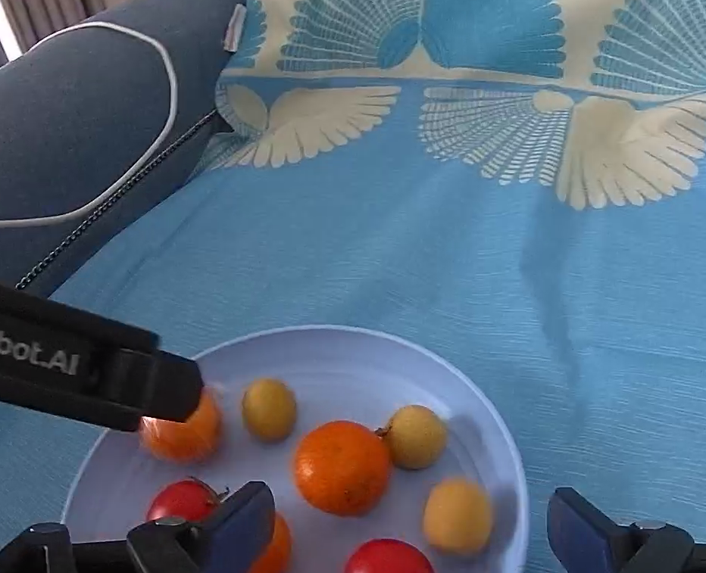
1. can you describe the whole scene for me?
a plate of small round fruits in orange, red and yellow sits on a blue cloth with a cream wing-like pattern. a dark padded piece with a zip and a pale cable across it is at the upper left. black robot parts reach in from the left and the bottom corners.
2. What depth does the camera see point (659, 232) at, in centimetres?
30.5 centimetres.
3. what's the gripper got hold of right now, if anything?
nothing, its jaws look open
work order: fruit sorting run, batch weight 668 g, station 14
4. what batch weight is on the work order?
the batch weight is 668 g.
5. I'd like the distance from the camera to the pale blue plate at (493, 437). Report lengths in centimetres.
20.5 centimetres.
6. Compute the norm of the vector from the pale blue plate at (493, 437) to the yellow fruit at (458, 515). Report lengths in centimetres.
3.6 centimetres.
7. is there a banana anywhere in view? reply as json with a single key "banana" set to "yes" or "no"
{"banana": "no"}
